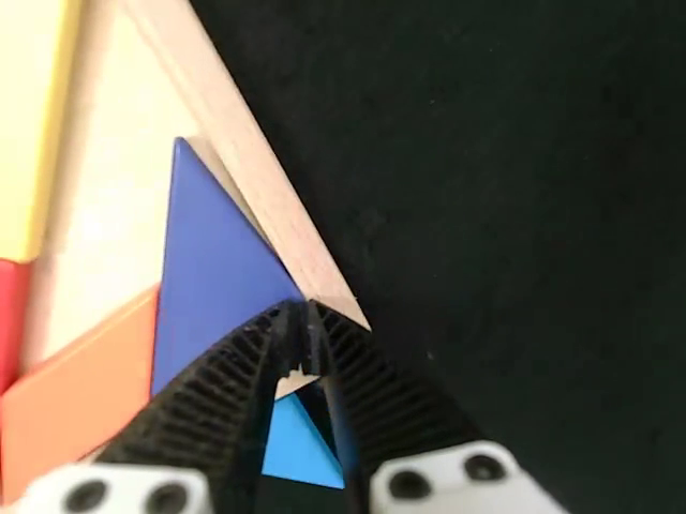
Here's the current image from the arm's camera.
* **camera range to the dark blue triangle at pixel (213, 268):** 5 inches
* **Euclidean the dark blue triangle at pixel (213, 268)–the light blue triangle at pixel (291, 441):** 2 inches
* **closer one (the light blue triangle at pixel (291, 441), the wooden tray at pixel (245, 149)):** the wooden tray
* **spatial distance the point at (222, 466) to the point at (411, 220):** 3 inches
* **the point at (349, 262) depth:** 5 inches
* **the point at (360, 215) depth from viewpoint:** 5 inches
* **further back: the point at (222, 466) or the point at (424, 246):** the point at (424, 246)
* **the point at (411, 220) z distance from camera:** 5 inches
